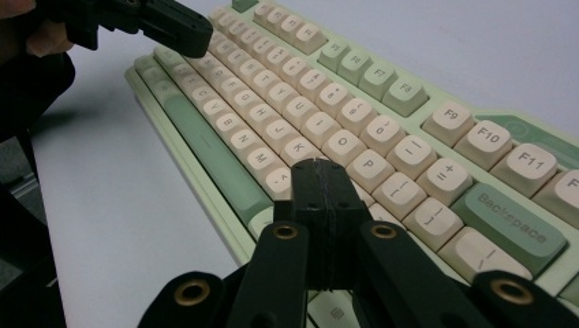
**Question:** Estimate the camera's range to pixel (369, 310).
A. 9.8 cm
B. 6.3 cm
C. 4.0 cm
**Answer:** B

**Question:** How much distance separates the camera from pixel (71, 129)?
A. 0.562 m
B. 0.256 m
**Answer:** B

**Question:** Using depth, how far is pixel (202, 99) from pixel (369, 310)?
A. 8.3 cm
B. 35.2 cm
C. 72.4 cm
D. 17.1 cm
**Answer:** D

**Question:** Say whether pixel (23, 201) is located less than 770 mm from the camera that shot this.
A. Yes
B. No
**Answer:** B

